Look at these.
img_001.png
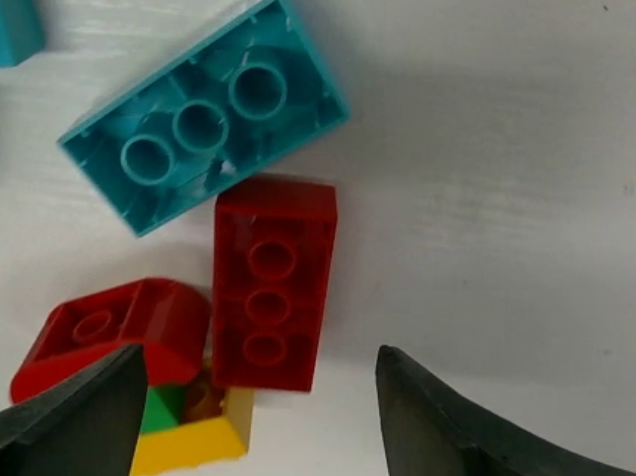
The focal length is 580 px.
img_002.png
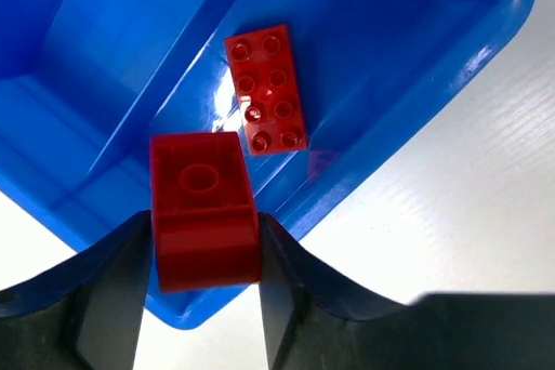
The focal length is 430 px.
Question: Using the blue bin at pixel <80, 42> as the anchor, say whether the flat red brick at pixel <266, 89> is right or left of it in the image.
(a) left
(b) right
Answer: b

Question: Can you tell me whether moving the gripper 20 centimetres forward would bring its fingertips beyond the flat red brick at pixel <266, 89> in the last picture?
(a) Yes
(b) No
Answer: a

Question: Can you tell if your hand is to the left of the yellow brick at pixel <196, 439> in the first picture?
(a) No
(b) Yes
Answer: a

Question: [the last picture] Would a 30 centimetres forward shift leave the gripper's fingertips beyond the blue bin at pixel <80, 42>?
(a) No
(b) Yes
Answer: b

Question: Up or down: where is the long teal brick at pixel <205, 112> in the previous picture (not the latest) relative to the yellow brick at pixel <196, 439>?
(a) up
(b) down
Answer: a

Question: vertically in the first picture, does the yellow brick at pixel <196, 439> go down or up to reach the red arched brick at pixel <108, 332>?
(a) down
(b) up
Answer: b

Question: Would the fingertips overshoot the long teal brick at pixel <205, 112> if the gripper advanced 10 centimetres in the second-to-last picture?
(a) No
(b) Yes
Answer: b

